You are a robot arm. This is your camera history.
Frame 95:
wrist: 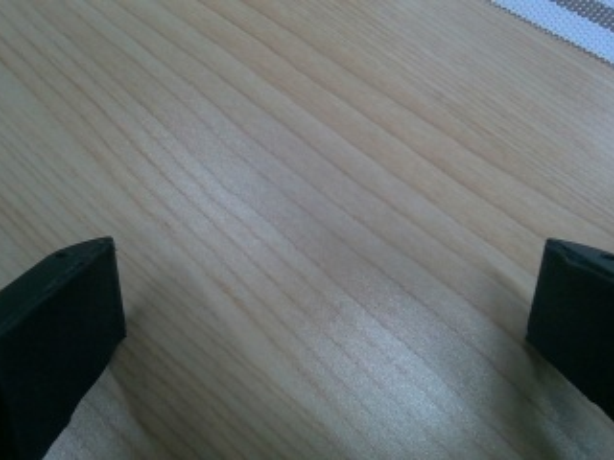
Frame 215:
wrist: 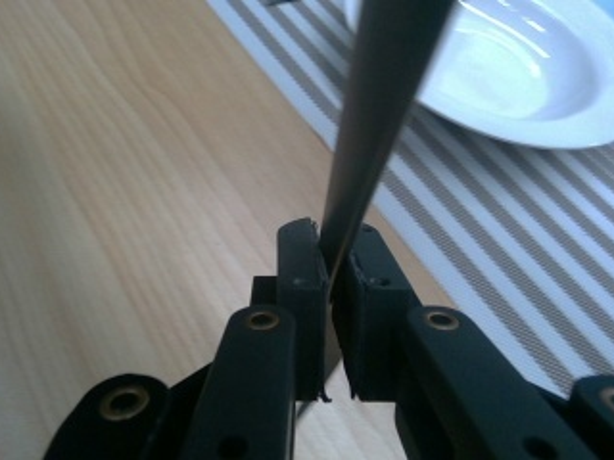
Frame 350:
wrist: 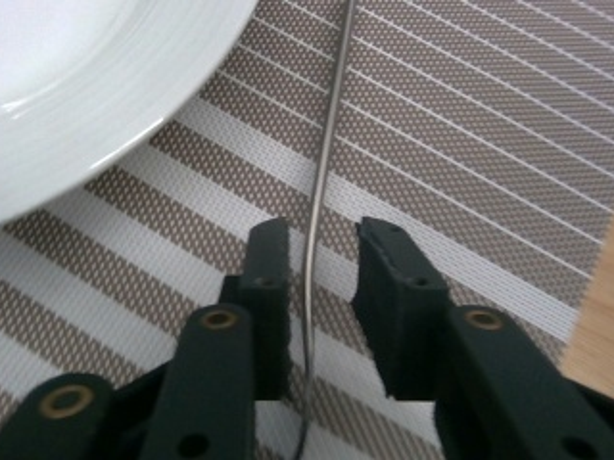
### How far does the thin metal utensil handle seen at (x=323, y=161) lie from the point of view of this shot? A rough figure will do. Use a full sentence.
The range from the camera to the thin metal utensil handle seen at (x=323, y=161) is 5 inches.

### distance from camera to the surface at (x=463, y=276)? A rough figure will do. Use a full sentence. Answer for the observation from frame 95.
From the look of it, the surface at (x=463, y=276) is 4 inches from the camera.

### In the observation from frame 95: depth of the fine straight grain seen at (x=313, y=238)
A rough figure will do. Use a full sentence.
Measured from the camera, the fine straight grain seen at (x=313, y=238) is 4 inches away.

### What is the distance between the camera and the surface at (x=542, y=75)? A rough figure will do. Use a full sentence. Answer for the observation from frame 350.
Measured from the camera, the surface at (x=542, y=75) is 6 inches away.

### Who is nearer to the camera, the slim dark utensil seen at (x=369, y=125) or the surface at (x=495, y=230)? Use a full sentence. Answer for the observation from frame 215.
The nearer to the camera, of the slim dark utensil seen at (x=369, y=125) and the surface at (x=495, y=230), is the slim dark utensil seen at (x=369, y=125).

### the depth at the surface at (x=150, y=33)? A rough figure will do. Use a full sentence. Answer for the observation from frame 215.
The surface at (x=150, y=33) has a depth from the camera of 11 inches.

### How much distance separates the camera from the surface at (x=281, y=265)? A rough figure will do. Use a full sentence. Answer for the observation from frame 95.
The distance between the lens and the surface at (x=281, y=265) is 4 inches.

